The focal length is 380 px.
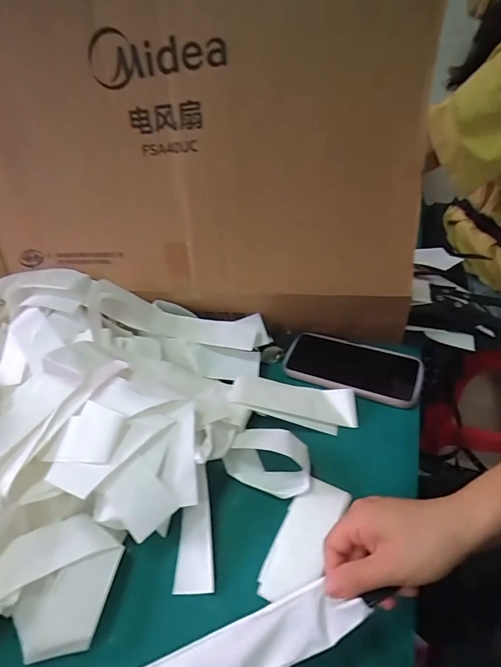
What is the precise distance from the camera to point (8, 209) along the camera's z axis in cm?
54.7

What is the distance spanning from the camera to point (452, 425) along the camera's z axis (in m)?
1.08

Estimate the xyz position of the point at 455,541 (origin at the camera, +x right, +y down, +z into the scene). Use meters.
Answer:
(0.143, 0.145, 0.267)

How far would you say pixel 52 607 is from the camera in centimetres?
32.4

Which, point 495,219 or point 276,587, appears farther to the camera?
point 495,219

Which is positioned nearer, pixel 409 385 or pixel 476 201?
pixel 409 385

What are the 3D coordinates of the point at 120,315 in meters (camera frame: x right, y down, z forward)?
(-0.179, -0.025, 0.528)

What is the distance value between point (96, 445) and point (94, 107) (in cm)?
39.5

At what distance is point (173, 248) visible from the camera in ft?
1.67

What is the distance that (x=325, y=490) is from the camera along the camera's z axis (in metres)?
0.39

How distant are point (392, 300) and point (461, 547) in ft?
0.93

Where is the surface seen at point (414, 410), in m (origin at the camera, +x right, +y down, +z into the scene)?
(0.194, 0.091, 0.453)

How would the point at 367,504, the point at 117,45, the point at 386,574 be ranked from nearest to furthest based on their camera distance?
the point at 386,574 → the point at 367,504 → the point at 117,45

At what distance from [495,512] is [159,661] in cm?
27.9

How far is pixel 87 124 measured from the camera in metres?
0.47

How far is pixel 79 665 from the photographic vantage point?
0.32m

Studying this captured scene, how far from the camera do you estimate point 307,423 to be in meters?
0.45

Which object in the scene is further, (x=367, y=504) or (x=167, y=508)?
(x=167, y=508)

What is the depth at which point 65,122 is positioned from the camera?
0.48 m

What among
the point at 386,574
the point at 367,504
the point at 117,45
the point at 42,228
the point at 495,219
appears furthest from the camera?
the point at 495,219

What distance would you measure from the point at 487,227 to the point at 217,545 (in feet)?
2.58

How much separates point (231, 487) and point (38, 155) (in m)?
0.48

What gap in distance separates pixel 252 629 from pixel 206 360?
0.29 m
